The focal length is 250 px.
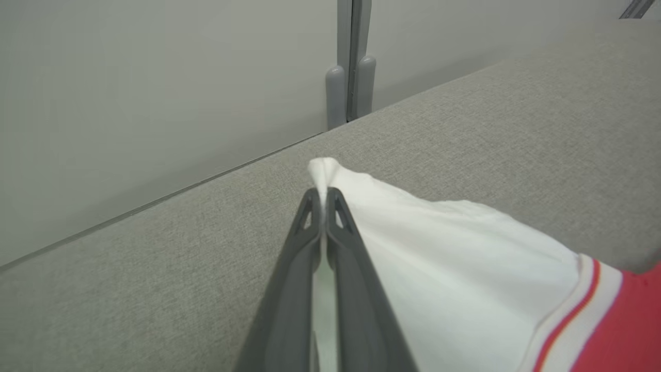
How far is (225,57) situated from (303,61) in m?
0.123

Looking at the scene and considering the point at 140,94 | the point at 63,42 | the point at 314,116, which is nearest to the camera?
the point at 63,42

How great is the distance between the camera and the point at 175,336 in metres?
0.137

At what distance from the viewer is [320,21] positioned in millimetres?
379

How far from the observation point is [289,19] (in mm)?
359

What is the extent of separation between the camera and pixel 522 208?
166 millimetres

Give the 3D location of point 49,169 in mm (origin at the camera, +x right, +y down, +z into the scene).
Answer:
(-458, -18, 389)

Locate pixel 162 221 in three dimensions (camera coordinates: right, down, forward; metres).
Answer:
(-0.124, 0.031, 0.186)

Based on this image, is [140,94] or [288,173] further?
[140,94]

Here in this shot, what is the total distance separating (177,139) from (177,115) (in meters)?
0.051

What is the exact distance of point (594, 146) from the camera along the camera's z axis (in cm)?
19.4

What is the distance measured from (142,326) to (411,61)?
0.569 m

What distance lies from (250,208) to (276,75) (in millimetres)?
310

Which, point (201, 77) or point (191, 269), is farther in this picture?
point (201, 77)

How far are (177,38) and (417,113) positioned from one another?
0.322 meters

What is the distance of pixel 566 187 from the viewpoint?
17.4 cm

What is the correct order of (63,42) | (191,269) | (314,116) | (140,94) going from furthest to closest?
(314,116), (140,94), (63,42), (191,269)

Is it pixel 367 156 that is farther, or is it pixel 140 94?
pixel 140 94

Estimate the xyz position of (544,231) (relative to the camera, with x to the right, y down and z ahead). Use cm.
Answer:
(13.8, 3.2, 15.6)

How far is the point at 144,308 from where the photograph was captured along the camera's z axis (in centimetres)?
14.7

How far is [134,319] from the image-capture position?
0.470ft

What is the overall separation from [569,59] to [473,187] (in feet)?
0.829

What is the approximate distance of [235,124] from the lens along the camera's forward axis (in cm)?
46.6
